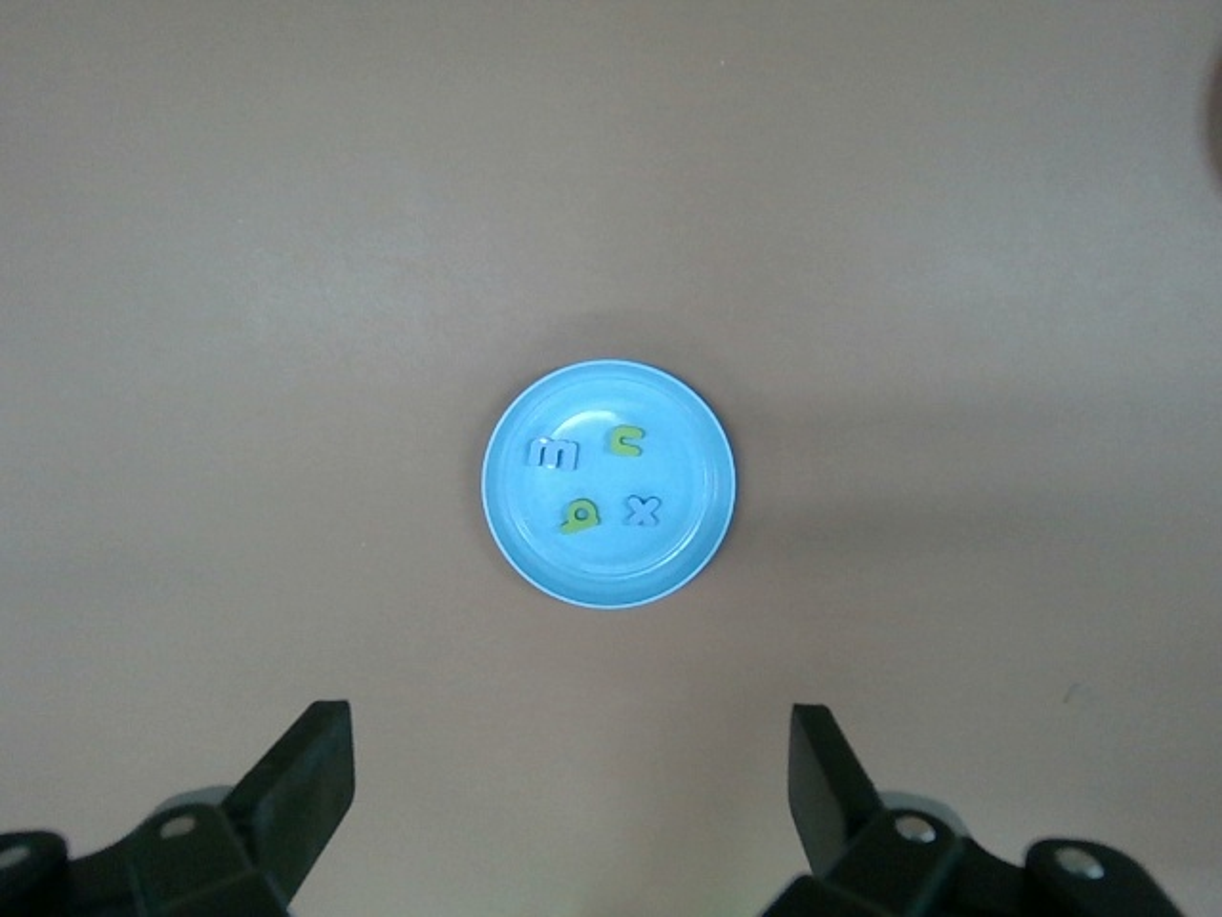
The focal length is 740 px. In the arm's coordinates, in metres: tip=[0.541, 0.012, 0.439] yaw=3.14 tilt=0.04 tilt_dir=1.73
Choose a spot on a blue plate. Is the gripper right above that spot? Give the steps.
Blue plate: at (608, 463)
Spot straight below the gripper: (601, 475)
Offset right in the image: about 0.005 m
Offset up in the image: about 0.011 m
Image right, in the arm's axes = (cos(yaw), sin(yaw)) = (cos(3.14), sin(3.14)) = (-1.000, 0.002)
Image up, in the arm's axes = (-sin(yaw), cos(yaw)) = (-0.002, -1.000)
Move = offset right * image right + offset up * image up = 0.005 * (-1.000, 0.002) + 0.011 * (-0.002, -1.000) = (-0.005, -0.011) m
New position = tip + move = (0.541, 0.012) + (-0.005, -0.011) = (0.536, 0.001) m
Length of the move = sqrt((-0.005)^2 + (-0.011)^2) = 0.012 m
Lined up (within 0.02 m)? 0.012 < 0.02, so yes
